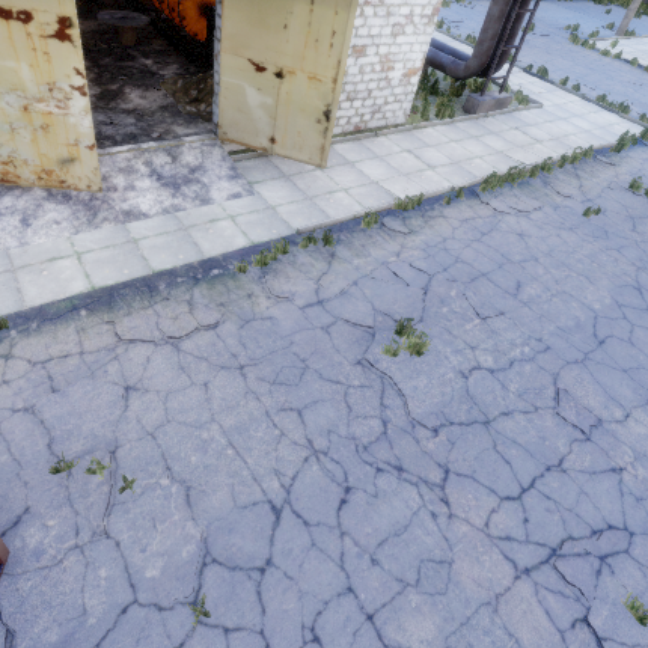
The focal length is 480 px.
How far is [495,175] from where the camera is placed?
1210 cm

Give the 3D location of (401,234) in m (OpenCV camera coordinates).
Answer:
(1.68, -2.02, 10.39)

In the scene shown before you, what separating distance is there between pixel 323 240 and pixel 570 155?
32.0ft

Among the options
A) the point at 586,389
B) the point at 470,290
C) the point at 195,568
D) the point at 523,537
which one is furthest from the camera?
the point at 470,290

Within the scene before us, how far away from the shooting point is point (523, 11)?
13.8 metres

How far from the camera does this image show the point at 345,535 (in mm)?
6054

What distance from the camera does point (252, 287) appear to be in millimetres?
8526

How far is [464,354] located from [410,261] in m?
2.39

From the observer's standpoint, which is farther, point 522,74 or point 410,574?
point 522,74

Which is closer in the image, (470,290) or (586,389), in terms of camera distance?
(586,389)

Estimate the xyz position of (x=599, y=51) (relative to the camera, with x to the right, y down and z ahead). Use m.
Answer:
(15.26, -15.20, 25.43)

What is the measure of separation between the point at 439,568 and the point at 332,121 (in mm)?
8367

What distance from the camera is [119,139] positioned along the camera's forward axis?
10363 mm

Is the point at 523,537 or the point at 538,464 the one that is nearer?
the point at 523,537

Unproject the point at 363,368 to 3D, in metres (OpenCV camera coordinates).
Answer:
(0.62, 0.64, 7.75)

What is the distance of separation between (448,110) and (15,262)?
13.1 meters

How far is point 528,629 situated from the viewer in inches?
228

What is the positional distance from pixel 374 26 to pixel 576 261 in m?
7.51

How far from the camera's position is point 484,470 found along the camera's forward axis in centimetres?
695

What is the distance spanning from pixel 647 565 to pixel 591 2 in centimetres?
4702

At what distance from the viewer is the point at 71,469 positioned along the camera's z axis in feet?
19.5

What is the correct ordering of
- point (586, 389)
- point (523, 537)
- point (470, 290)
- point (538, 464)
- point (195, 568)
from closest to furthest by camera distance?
1. point (195, 568)
2. point (523, 537)
3. point (538, 464)
4. point (586, 389)
5. point (470, 290)

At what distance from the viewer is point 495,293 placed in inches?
377
